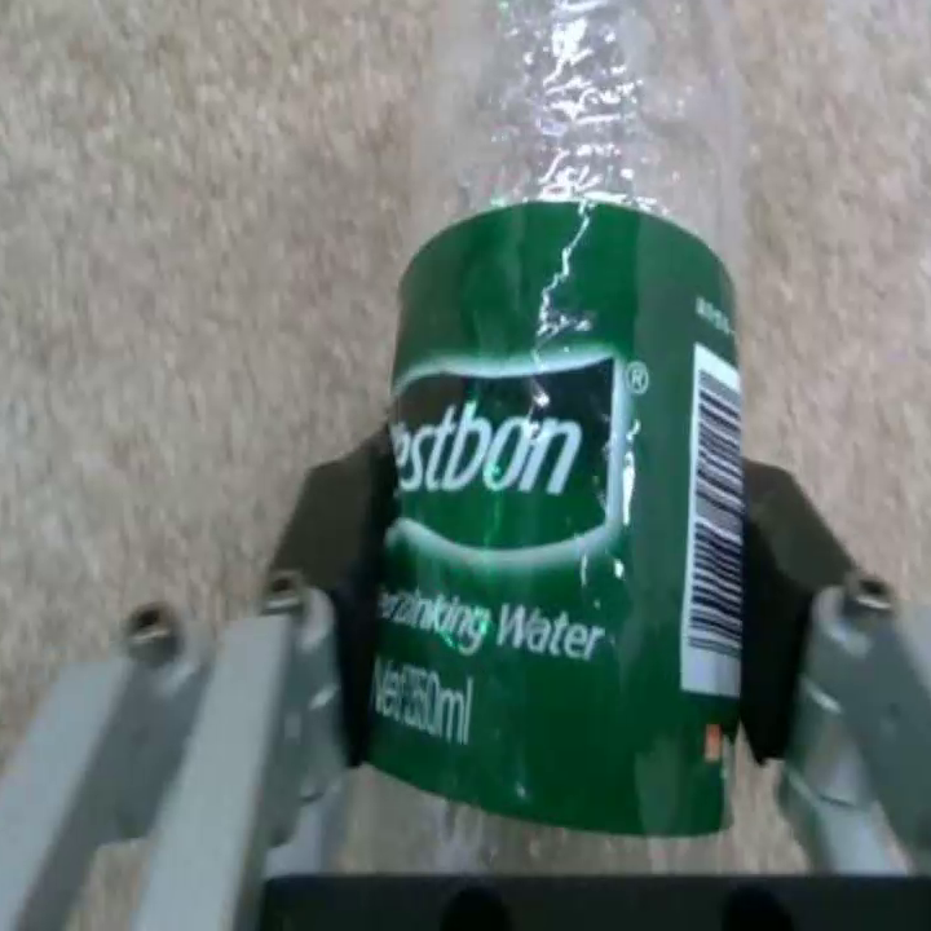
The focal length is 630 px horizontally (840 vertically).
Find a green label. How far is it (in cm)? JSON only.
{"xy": [556, 683], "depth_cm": 8.1}
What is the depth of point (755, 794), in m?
0.144
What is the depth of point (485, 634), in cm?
8.4
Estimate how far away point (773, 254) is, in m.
0.156
